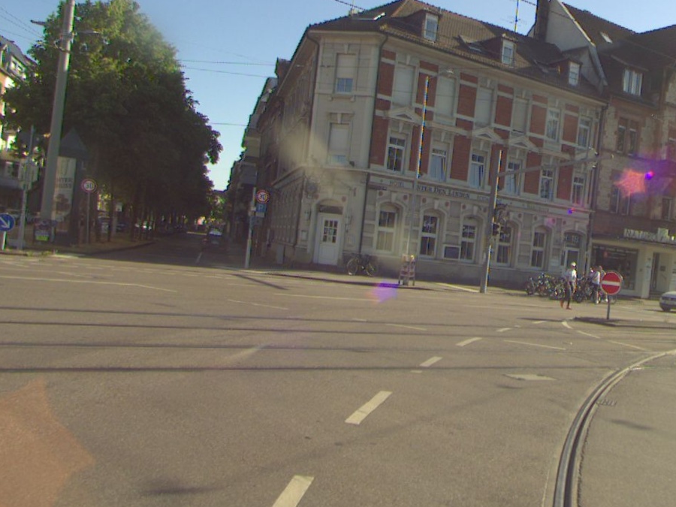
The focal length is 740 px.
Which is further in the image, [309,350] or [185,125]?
[185,125]

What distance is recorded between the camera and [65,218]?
123 ft

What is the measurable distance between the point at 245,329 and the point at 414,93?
89.6 ft

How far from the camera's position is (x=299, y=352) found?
9479mm

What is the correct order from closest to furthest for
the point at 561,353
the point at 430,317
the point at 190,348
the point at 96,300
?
the point at 190,348
the point at 561,353
the point at 96,300
the point at 430,317

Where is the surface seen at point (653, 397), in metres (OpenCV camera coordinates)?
(3.76, 1.67, 8.36)

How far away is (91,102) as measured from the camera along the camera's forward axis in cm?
4079

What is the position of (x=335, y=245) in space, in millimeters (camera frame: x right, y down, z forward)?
(-3, -357, 36458)

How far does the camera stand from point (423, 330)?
13.2 m

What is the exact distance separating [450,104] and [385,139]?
436 centimetres

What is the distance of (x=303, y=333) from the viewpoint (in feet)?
37.4

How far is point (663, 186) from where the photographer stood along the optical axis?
4387cm

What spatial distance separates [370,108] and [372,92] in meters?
0.76

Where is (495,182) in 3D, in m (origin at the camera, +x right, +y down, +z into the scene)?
(7.16, -3.09, 33.05)

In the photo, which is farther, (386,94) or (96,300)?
(386,94)

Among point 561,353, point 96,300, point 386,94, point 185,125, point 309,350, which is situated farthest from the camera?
point 185,125

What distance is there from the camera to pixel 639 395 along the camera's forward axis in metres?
8.44

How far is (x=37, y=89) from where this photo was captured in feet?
133

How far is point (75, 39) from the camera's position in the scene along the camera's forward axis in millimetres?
41463

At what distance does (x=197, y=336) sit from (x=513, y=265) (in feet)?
105

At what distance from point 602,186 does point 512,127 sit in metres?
7.68

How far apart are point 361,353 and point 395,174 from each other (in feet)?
87.8

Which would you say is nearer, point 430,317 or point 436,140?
point 430,317
